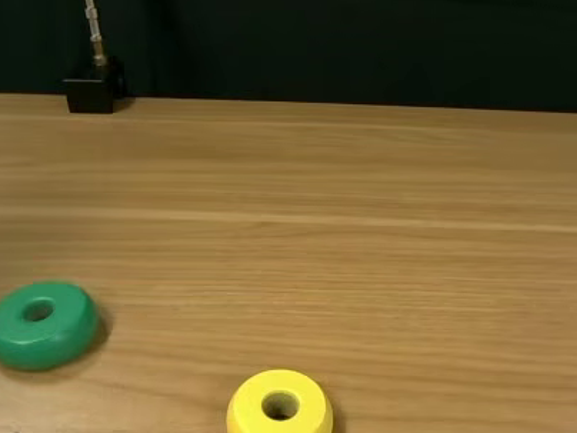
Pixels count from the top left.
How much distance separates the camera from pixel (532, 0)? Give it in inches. ~24.2 in
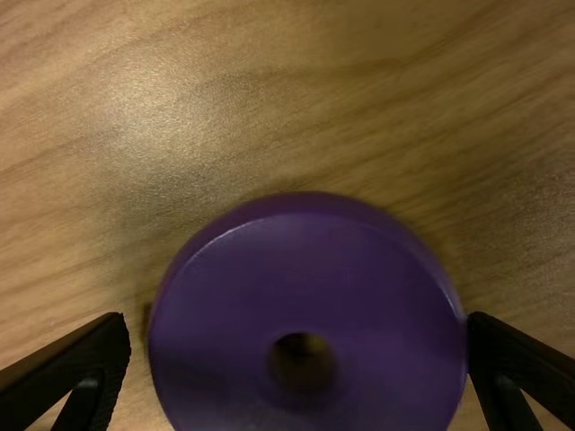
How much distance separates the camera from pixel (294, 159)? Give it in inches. ~3.5 in
